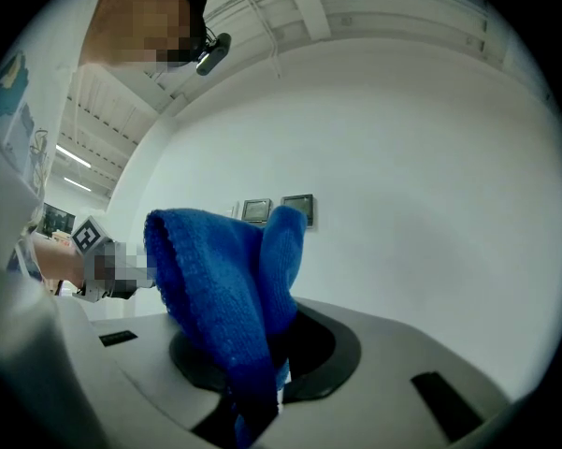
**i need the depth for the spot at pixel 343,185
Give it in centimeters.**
Around 32.1 centimeters

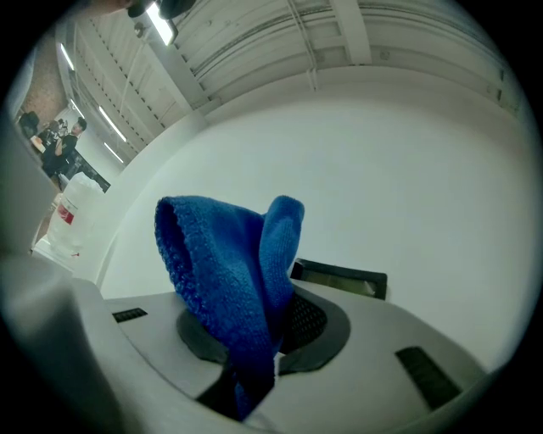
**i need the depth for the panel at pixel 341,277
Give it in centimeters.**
Around 9.1 centimeters

